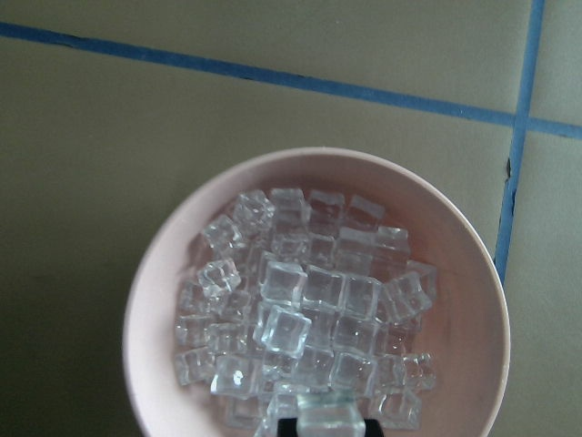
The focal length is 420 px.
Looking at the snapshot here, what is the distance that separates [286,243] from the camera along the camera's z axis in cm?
26.3

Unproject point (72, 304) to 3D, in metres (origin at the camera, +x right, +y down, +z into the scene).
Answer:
(-0.161, 0.064, 0.307)

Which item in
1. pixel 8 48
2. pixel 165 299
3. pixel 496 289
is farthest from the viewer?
pixel 8 48

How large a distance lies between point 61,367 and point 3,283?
74 mm

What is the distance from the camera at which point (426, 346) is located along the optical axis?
10.90 inches

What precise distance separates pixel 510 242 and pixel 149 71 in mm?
303

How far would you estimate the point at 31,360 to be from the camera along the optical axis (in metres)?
0.305

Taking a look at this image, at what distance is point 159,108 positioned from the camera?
1.021 feet

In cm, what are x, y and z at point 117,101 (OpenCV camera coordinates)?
(-12.8, -8.5, 30.9)

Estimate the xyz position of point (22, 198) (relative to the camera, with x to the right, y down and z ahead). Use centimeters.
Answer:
(-19.7, -1.4, 30.5)

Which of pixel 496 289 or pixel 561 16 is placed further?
pixel 561 16

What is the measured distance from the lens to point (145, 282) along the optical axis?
0.221m

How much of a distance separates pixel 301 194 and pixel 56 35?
0.218m

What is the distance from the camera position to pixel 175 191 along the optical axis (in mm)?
311

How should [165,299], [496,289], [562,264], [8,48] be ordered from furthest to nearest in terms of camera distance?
[562,264]
[8,48]
[165,299]
[496,289]

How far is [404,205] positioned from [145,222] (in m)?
0.185

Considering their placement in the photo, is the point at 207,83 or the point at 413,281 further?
the point at 207,83

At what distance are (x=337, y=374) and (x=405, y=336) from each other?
0.052 m

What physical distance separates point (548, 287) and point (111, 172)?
0.345m

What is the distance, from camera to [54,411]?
1.003 ft

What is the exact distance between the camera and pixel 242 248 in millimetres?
263

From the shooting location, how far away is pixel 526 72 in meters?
0.326

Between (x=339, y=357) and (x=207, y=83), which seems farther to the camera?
(x=207, y=83)
